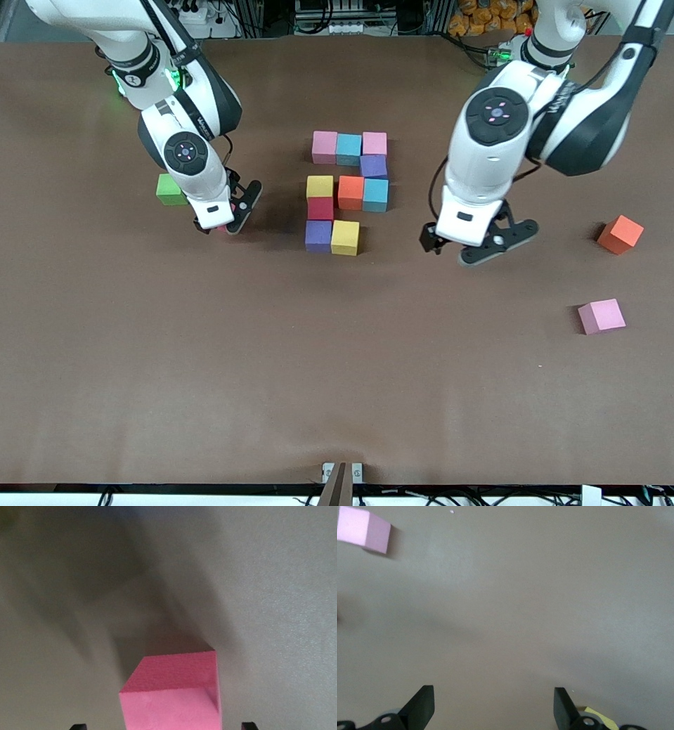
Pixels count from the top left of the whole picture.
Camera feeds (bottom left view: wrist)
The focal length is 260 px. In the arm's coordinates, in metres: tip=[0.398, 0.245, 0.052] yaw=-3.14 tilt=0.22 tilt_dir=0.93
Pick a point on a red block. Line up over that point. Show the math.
Red block: pixel (175, 719)
Going straight down, the gripper lands at: (165, 726)
Error right in the picture ≈ 0.007 m
Error up in the picture ≈ 0.008 m
Picture right, in the arm's axes = (cos(yaw), sin(yaw)) = (cos(-3.14), sin(-3.14)) = (-1.000, -0.002)
Picture up, in the arm's axes = (-sin(yaw), cos(yaw)) = (0.002, -1.000)
Move = error right · picture right + error up · picture up = 0.007 · (-1.000, -0.002) + 0.008 · (0.002, -1.000) = (-0.007, -0.008) m
Target = tip + move = (0.398, 0.245) + (-0.007, -0.008) = (0.391, 0.237) m
Length of the move = √((-0.007)² + (-0.008)²) = 0.011 m
Already lined up (within 0.02 m)? 0.011 < 0.02, so yes
